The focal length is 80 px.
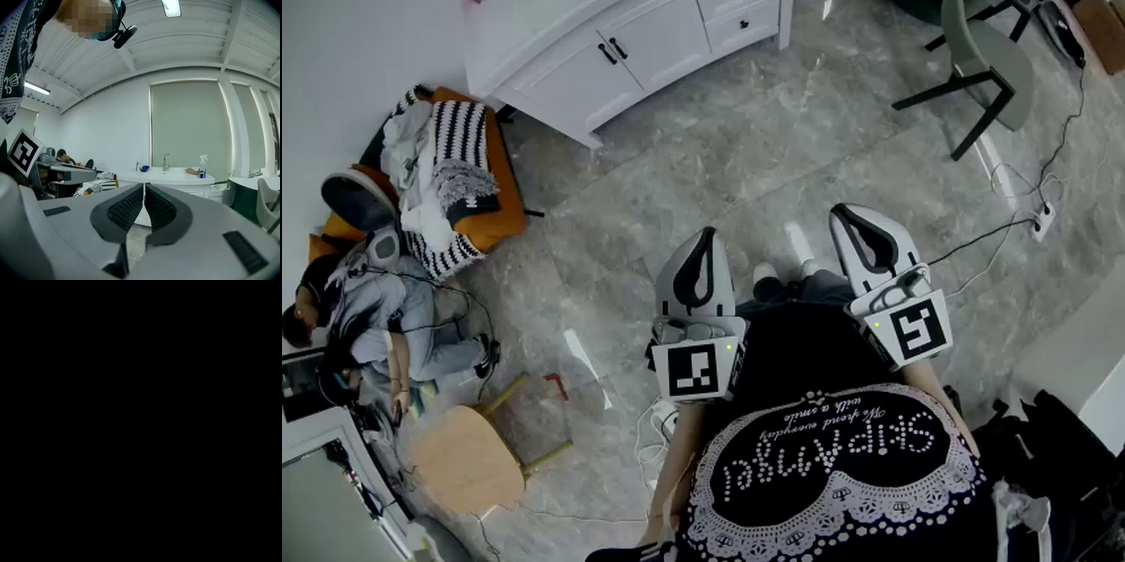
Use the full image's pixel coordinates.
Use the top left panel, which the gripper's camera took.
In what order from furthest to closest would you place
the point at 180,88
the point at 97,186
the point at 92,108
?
the point at 92,108, the point at 180,88, the point at 97,186

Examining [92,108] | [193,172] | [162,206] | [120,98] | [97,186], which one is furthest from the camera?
[92,108]

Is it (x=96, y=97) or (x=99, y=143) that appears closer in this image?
(x=99, y=143)

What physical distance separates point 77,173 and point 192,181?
833 mm

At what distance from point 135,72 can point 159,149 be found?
5.613 ft

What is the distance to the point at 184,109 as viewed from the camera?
138.6 cm

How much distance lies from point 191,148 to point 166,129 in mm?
562

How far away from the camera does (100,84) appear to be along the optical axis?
75.58 inches

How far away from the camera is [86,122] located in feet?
6.711

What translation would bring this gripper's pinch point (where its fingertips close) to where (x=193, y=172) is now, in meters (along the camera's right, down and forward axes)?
(0.694, 0.365, 0.784)

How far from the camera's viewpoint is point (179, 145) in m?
1.329

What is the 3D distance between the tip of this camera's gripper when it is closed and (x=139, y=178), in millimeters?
772

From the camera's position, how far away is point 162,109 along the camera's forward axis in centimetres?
152.6

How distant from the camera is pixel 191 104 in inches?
53.06

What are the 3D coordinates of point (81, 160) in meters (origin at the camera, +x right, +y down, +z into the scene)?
(-1.586, 0.538, 1.922)

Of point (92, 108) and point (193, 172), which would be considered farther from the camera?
point (92, 108)

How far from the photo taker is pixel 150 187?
0.095 m

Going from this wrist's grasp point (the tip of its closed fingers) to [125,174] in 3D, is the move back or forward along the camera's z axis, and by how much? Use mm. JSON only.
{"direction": "forward", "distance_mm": 825}

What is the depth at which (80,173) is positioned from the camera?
0.151 metres

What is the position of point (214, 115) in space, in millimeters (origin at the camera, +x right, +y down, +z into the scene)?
(1397, -474, 1171)

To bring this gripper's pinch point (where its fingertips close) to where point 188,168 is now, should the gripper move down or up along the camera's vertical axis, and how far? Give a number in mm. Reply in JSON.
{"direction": "down", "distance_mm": 359}

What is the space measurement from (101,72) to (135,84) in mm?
931

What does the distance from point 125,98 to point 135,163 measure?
1380 millimetres

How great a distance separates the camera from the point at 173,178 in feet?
2.489

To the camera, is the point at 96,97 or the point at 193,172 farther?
the point at 96,97

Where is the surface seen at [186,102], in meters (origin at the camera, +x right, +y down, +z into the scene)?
(0.906, -0.744, 1.385)

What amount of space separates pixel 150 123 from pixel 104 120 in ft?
3.410
